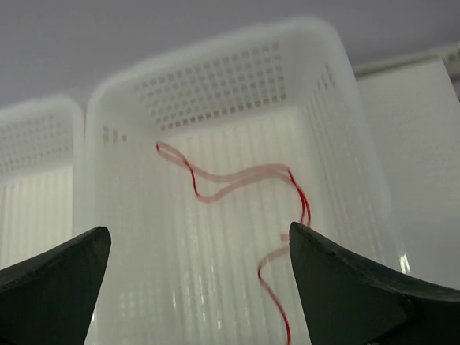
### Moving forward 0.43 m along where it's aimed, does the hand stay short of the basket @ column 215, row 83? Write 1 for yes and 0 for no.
0

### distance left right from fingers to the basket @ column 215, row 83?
right by 1.4 cm

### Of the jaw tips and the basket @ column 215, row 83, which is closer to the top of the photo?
the basket @ column 215, row 83

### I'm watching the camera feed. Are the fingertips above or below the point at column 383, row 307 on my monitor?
above

